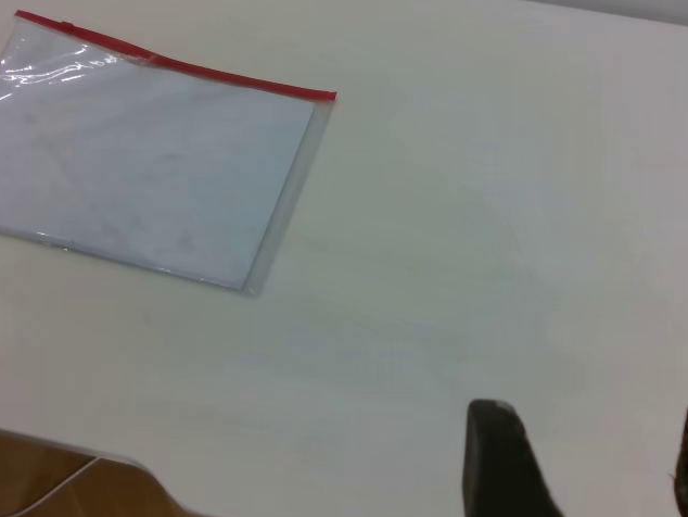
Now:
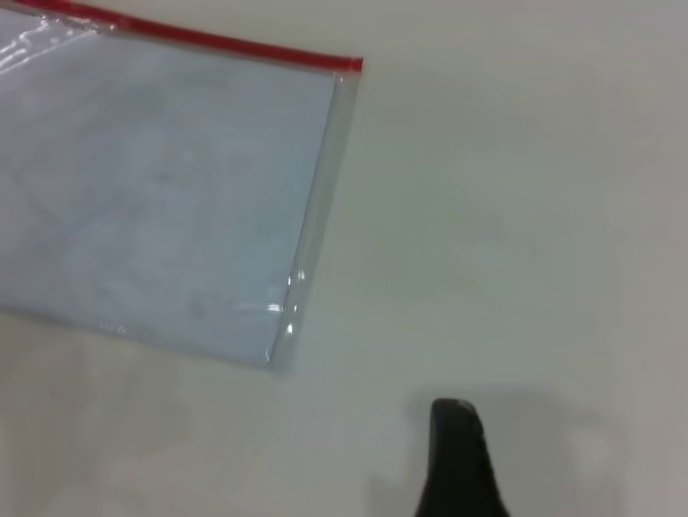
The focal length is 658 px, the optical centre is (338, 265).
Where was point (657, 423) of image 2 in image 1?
[567, 349]
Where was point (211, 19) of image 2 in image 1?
[221, 62]
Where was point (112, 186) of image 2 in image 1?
[126, 160]
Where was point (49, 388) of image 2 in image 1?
[46, 300]
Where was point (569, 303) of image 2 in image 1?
[492, 260]
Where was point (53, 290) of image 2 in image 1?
[64, 228]
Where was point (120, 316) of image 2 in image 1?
[119, 250]
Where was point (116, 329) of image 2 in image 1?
[113, 259]
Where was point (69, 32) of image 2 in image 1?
[110, 58]
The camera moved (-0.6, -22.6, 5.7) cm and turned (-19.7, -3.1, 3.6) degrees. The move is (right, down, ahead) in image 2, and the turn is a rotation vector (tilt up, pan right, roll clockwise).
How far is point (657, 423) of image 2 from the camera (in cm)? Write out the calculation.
Match in image 1: (567, 349)
Lens distortion: small
With the camera's turn undone = (567, 349) rotated by (19.7, 3.1, -3.6) degrees = (611, 103)
Shift in y = 103 - 423 = -320 px
Pixels from centre = 103 - 265 = -162 px
Depth = (focal length * move down - pixels from centre * move ahead) / shift = (658 * (-22.6) - (-162) * 5.7) / (-320) = (-14870.8 - (-923.4)) / (-320) = -13947.4 / (-320) = 43.6 cm
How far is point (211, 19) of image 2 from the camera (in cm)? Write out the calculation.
Match in image 1: (221, 62)
Lens distortion: small
With the camera's turn undone = (221, 62) rotated by (19.7, 3.1, -3.6) degrees = (216, -215)
Shift in y = -215 - 19 = -234 px
Pixels from centre = -215 - 265 = -480 px
Depth = (focal length * move down - pixels from centre * move ahead) / shift = (658 * (-22.6) - (-480) * 5.7) / (-234) = (-14870.8 - (-2736)) / (-234) = -12134.8 / (-234) = 51.9 cm
